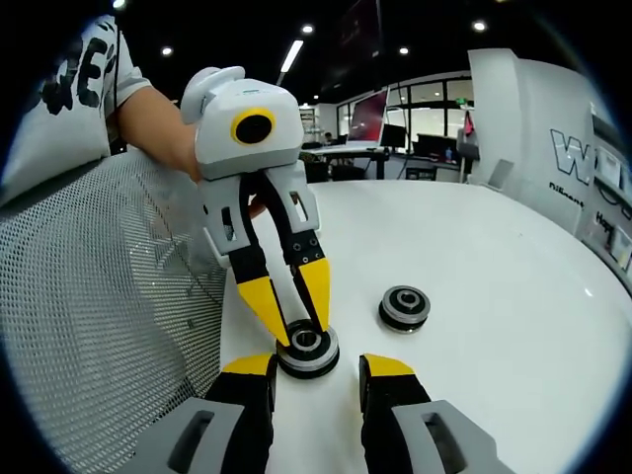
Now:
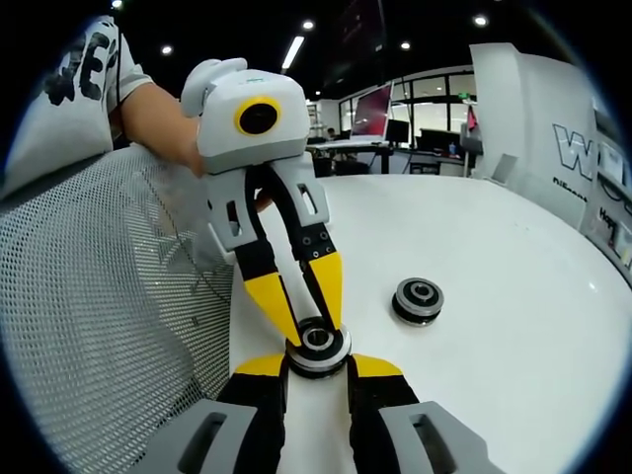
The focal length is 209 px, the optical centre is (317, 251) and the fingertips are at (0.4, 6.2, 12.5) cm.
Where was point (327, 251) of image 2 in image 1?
[316, 257]
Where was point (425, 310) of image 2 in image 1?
[411, 318]
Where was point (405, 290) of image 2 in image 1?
[391, 298]
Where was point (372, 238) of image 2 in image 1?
[362, 244]
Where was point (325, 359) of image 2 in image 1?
[312, 360]
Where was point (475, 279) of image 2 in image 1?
[464, 286]
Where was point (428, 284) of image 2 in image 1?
[414, 292]
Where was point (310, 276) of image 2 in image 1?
[300, 280]
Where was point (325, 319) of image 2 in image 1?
[313, 321]
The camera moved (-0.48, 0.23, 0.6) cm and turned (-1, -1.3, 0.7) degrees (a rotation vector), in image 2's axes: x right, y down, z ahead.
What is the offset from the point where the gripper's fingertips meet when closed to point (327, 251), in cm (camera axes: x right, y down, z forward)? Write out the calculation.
Match in image 1: (316, 257)
Lens distortion: small
With the camera's turn undone = (316, 257) rotated by (1, 1.3, -0.7) degrees = (321, 253)
Disparity in x = 321 - 327 = -6 px, too small to triangulate
Estimated depth ≈ 13.2 cm
Right of the camera = (x - centre x) * depth / focal length = (327 - 317) * 13.2 / 209 = 0.6 cm
Down from the camera = (y - centre y) * depth / focal length = (251 - 251) * 13.2 / 209 = 0.0 cm
Offset = (right, down, depth) - fingertips = (0.6, 0.0, 13.2) - (0.4, 6.2, 12.5) = (0.2, -6.2, 0.7) cm
Between the fingers? no
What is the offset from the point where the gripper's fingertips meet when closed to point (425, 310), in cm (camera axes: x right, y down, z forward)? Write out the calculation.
Match in image 1: (411, 318)
Lens distortion: too large to triangulate
Estimated depth ≈ 13.6 cm
Right of the camera ≈ 8.0 cm
Down from the camera ≈ 4.4 cm
Offset = (right, down, depth) - fingertips = (8.0, 4.4, 13.6) - (0.4, 6.2, 12.5) = (7.6, -1.8, 1.1) cm
Between the fingers? no
